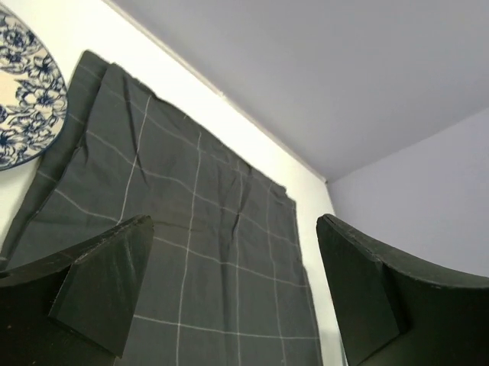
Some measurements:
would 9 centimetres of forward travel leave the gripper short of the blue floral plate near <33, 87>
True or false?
true
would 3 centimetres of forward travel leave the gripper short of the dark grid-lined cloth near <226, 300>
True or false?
true
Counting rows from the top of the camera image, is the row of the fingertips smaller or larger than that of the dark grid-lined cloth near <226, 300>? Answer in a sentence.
The row number is smaller for the fingertips.
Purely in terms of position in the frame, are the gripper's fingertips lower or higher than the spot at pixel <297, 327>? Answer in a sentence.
The gripper's fingertips are higher in the frame.
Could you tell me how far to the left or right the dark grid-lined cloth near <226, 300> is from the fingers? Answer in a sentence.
The left/right displacement of the dark grid-lined cloth near <226, 300> relative to the tool tip is 2.0 centimetres left.
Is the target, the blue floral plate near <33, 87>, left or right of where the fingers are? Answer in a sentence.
With the gripper as reference, the blue floral plate near <33, 87> sits to the left.
